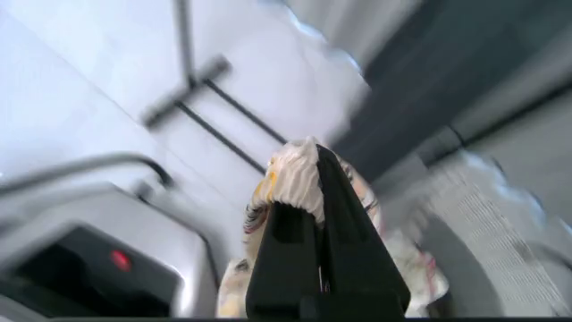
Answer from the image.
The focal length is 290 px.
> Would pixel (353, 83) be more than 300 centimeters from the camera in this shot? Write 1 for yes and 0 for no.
0
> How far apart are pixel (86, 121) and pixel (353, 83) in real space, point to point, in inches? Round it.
Close to 41 inches.
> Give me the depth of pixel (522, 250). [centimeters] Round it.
64 centimeters from the camera.
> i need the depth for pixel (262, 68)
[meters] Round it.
The depth is 1.21 meters.
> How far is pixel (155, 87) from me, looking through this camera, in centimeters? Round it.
Estimated at 105 centimeters.
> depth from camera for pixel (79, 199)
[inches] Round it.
Maybe 24 inches.
